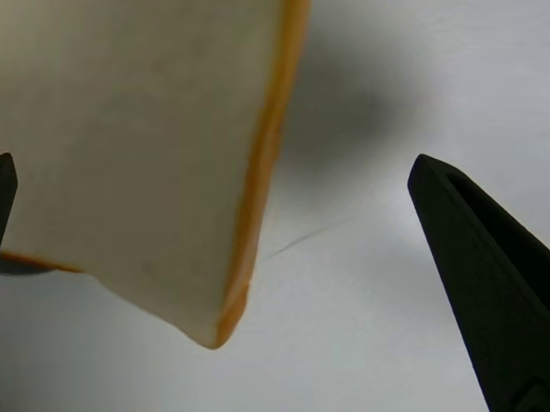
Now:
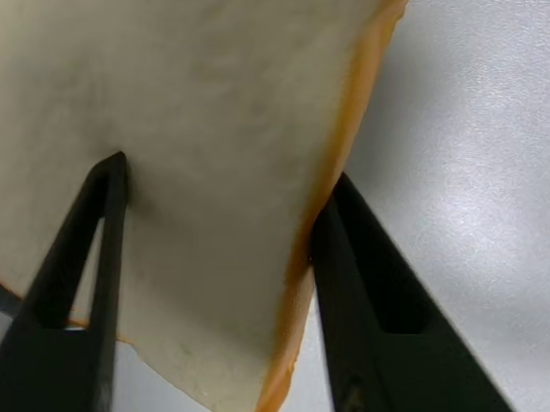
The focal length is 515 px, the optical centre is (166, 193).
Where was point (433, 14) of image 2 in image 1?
out of view
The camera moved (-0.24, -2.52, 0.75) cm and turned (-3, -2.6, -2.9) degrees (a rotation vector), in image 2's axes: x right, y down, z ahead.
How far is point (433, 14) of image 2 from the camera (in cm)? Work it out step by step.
Match in image 1: out of view, so can't triangulate
Estimated depth ~ 12.7 cm
